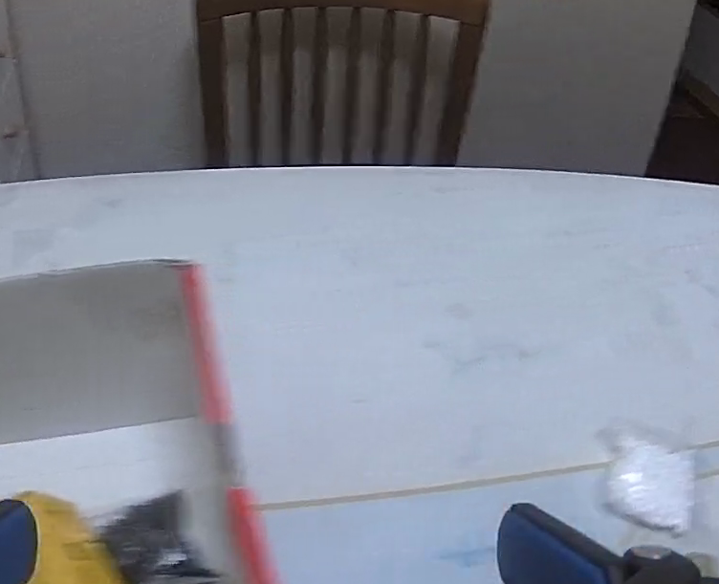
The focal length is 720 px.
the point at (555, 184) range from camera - 604 mm.
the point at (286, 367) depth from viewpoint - 413 mm.
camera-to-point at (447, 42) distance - 1102 mm.
